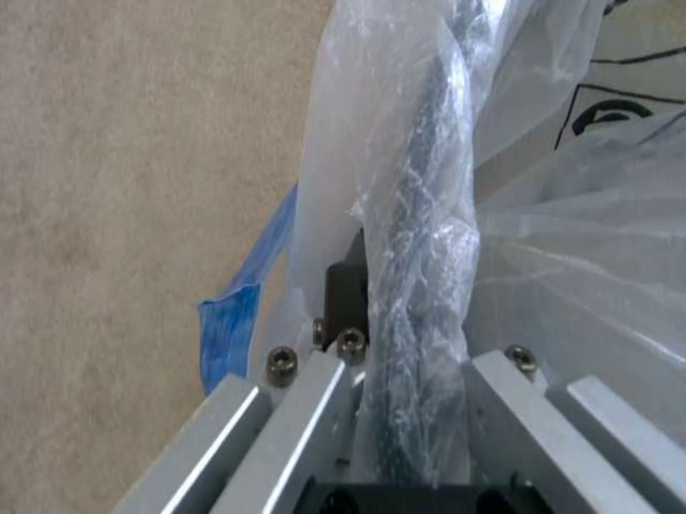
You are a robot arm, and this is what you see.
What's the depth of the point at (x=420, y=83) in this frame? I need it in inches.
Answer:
It's about 4.4 inches away.
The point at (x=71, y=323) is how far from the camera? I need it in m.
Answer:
Its depth is about 0.402 meters.
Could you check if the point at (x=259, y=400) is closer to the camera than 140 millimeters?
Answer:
yes
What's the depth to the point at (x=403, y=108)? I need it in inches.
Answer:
Around 4.4 inches.
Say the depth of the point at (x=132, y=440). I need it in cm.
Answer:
Estimated at 39.6 centimeters.
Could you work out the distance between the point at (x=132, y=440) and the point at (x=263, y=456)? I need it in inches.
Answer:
They're about 16.5 inches apart.
